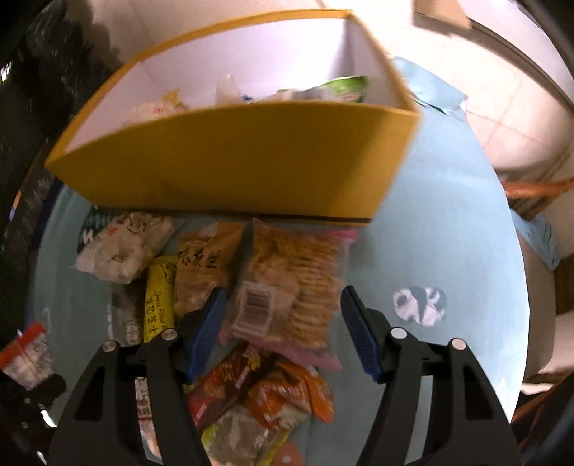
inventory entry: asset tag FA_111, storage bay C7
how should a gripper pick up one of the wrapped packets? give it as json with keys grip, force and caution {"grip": "pinch it from both sides", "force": "gentle", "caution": "don't tear the wrapper or drag the packets next to it"}
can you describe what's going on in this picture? a black two-fingered gripper is reaching over a light blue surface towards a bunch of small wrapped packets. behind them is an open box, yellowish on the outside and pale inside, with a few more packets in it.
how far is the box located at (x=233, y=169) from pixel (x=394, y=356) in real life 12.3 cm
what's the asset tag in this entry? the asset tag is FA_111.
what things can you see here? there's an open yellowish box, a bunch of small wrapped packets, a light blue surface and a black gripper.
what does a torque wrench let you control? how tightly a bolt is turned
